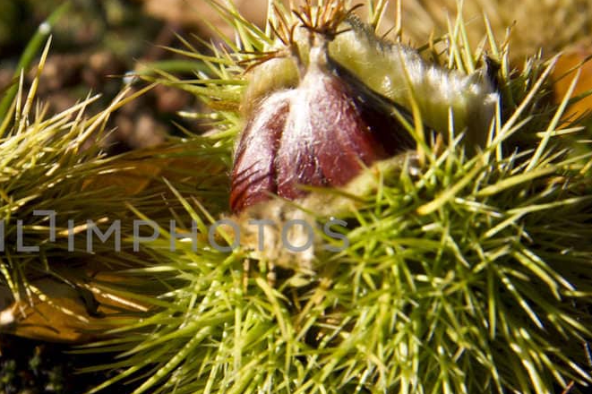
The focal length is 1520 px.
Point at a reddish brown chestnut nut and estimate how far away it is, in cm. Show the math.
Pixel: (311, 126)
Endpoints: (230, 172), (378, 93)
Apparent size = sqrt((378 - 230)**2 + (172 - 93)**2) = 168 px
Real size ~ 2.1 cm
Depth = focal length * real size / apparent size = 1520 * 2.1 / 168 = 19.0 cm
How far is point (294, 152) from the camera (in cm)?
19.0
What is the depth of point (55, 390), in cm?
21.9
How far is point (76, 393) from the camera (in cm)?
22.3
